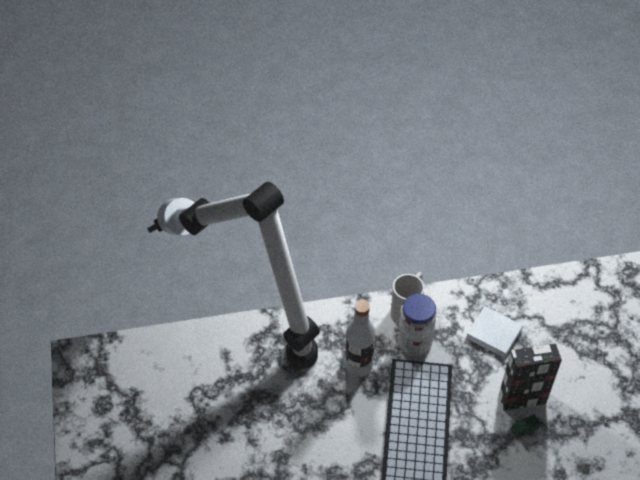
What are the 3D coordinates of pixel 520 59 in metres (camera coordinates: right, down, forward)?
(0.752, -0.677, 3.974)

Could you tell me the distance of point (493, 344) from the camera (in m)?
2.300

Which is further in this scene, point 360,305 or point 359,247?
point 359,247

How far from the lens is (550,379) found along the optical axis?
214.9cm

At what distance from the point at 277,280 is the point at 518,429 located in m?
0.583

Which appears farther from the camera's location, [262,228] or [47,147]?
[47,147]

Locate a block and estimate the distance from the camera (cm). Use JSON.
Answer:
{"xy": [525, 426], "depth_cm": 217.3}

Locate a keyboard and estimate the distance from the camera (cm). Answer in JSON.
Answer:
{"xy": [417, 421], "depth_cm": 219.7}

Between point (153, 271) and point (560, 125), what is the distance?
60.13 inches

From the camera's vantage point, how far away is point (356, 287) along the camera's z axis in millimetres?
3353

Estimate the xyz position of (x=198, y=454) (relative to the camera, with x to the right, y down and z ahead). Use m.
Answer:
(-0.249, 0.439, 2.168)

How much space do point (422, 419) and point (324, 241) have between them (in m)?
1.329

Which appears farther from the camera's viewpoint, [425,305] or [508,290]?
[508,290]

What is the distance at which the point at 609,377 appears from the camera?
7.464ft

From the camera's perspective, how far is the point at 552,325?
2.354 meters

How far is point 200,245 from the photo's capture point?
3.453 meters

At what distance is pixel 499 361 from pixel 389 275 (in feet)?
3.623

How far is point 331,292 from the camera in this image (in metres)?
3.341

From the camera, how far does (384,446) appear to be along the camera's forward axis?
2165 millimetres
